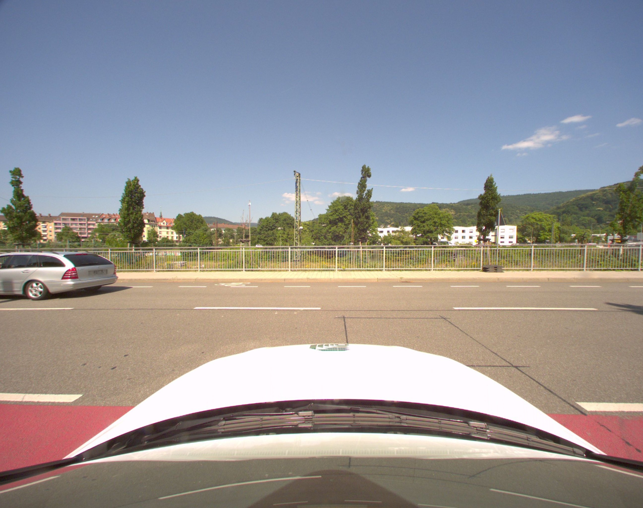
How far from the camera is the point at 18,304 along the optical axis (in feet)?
19.6

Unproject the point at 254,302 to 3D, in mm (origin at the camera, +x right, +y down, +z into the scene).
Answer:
(-1754, 1207, 5938)

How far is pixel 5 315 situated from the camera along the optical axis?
5.11 m

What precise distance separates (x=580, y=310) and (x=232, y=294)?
26.8 feet

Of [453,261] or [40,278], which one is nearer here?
[40,278]

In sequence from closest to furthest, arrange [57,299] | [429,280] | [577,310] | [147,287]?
1. [577,310]
2. [57,299]
3. [147,287]
4. [429,280]

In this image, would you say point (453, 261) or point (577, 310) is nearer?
point (577, 310)

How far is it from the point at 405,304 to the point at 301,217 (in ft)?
75.5

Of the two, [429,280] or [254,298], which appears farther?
[429,280]

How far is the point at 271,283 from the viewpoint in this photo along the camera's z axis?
9154 millimetres

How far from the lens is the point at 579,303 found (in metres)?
5.58

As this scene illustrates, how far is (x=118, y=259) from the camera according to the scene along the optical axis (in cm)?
802

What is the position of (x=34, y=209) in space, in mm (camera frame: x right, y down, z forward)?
(-18314, -2675, 15134)

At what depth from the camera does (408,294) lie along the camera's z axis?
679 cm

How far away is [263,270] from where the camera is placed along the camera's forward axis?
12145 mm

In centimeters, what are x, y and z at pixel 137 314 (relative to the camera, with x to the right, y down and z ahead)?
(-394, 128, 502)

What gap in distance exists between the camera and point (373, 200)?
14078mm

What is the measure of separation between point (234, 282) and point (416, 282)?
703cm

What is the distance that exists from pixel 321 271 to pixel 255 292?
4.84m

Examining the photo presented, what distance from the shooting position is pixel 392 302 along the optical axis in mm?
5788

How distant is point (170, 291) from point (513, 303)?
9470mm

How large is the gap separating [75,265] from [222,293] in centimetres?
424

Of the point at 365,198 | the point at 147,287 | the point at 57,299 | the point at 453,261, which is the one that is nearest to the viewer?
the point at 57,299
